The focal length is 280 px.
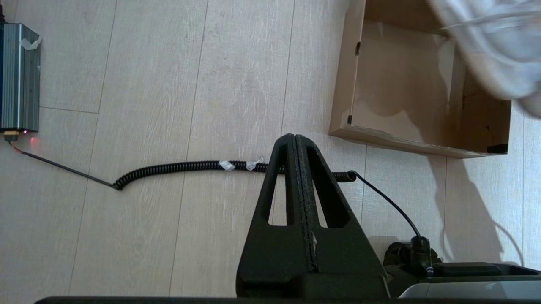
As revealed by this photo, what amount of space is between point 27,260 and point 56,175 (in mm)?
193

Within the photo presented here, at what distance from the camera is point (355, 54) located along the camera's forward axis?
1.876 ft

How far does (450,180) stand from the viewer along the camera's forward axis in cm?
66.6

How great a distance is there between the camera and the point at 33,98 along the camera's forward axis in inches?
23.81

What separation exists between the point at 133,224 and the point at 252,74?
443mm

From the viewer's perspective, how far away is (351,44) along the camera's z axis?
0.607 metres

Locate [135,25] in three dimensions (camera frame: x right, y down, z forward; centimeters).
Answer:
(-32.3, -31.2, 65.5)

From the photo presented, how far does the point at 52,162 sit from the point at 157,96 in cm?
27.6

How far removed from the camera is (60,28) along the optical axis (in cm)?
63.9

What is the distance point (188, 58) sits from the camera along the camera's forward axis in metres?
0.657

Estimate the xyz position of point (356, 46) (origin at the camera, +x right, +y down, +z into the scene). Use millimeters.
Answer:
(181, -229, 574)

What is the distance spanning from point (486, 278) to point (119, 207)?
692 millimetres

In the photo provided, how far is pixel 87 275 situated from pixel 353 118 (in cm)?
70.1

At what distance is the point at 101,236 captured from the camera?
61.1cm

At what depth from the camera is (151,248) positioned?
0.614m

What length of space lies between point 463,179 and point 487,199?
3.10 inches

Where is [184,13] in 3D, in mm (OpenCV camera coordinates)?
(-208, -347, 664)

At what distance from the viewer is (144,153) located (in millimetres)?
632
